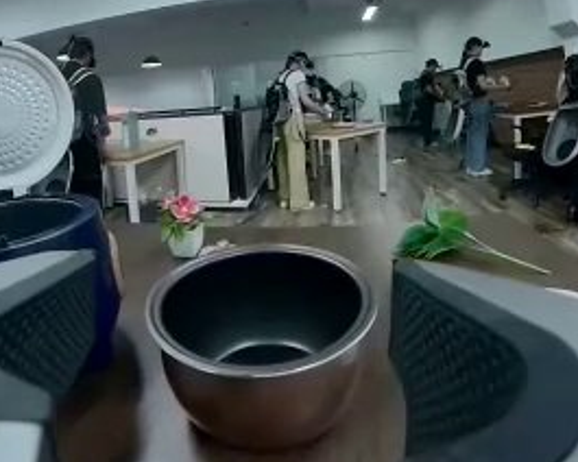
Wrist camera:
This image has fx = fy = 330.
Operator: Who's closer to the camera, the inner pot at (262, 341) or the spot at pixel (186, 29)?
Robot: The inner pot at (262, 341)
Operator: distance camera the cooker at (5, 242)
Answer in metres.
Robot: 0.27 meters
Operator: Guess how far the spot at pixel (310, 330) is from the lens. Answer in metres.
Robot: 0.46 meters
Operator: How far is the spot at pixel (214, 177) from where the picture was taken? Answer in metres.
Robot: 3.11 meters
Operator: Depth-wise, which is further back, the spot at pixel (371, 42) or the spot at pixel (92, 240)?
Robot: The spot at pixel (371, 42)
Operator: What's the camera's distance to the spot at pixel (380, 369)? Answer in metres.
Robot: 0.44 meters
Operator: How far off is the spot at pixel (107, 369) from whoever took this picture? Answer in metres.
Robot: 0.42 meters
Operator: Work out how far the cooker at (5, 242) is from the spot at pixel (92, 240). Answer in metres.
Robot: 0.11 meters
